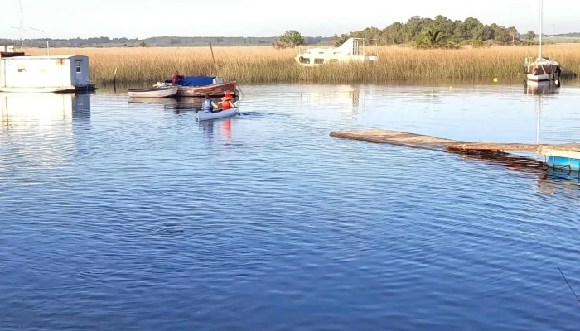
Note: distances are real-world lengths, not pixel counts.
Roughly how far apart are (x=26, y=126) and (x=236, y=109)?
28.8 feet

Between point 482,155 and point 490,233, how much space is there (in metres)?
9.33

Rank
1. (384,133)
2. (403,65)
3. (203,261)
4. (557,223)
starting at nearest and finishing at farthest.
(203,261) → (557,223) → (384,133) → (403,65)

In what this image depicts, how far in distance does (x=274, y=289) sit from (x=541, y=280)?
13.0ft

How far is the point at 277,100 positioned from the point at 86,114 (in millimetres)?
11057

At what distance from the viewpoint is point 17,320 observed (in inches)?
409

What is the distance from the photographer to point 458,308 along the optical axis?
10.9 metres

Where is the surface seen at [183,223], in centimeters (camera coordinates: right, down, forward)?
(-201, 109, 1533)

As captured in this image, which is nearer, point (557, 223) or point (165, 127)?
point (557, 223)

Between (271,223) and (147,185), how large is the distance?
16.0 feet

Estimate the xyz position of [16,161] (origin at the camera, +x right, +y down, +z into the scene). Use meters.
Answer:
(-7.74, -0.11, 23.05)

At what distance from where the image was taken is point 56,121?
34.6m

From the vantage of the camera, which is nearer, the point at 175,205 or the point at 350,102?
the point at 175,205

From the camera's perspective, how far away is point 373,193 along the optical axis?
18.1 metres

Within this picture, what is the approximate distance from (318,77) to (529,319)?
5135cm

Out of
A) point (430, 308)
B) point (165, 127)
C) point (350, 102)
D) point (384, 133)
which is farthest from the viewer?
point (350, 102)

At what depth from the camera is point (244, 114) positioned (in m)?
36.4

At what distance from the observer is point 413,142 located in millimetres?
25484

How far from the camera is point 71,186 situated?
19.1 meters

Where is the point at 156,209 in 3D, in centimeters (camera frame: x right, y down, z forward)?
(-271, 90, 1647)

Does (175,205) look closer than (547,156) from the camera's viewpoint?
Yes

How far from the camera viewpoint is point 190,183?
1942 centimetres

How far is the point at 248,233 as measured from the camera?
14.6 m
